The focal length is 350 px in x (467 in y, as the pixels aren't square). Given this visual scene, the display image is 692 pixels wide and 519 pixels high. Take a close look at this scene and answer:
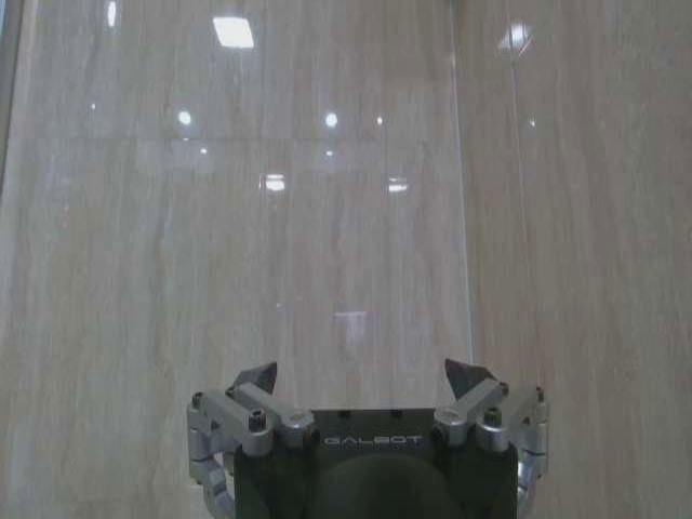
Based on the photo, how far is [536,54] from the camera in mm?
556

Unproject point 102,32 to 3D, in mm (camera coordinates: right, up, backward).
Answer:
(-596, 421, -839)

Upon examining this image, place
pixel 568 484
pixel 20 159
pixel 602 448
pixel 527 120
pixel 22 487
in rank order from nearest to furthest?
pixel 602 448
pixel 568 484
pixel 527 120
pixel 22 487
pixel 20 159

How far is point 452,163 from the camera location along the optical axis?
855 mm

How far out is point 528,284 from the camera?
590mm

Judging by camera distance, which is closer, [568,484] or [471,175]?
[568,484]

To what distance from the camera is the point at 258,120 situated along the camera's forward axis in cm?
83.4

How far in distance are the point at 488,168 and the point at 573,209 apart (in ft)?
0.880

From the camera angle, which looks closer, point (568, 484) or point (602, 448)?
point (602, 448)

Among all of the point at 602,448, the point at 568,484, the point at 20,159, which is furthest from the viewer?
the point at 20,159

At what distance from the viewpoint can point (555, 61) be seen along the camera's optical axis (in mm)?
512

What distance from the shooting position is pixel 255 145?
0.826 meters

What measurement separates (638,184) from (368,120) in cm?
58.2

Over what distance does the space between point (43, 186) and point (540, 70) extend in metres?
1.030

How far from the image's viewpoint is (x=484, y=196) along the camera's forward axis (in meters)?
0.744

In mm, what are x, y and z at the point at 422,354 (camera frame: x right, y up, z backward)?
(165, -149, -784)

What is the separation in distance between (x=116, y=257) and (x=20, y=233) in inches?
8.69

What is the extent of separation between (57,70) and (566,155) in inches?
42.19

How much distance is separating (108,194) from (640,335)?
0.976m

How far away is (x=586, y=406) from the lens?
0.456 metres

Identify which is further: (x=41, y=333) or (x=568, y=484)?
(x=41, y=333)

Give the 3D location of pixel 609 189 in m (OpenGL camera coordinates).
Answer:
(0.313, 0.068, -0.415)

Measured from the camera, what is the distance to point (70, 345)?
0.745m
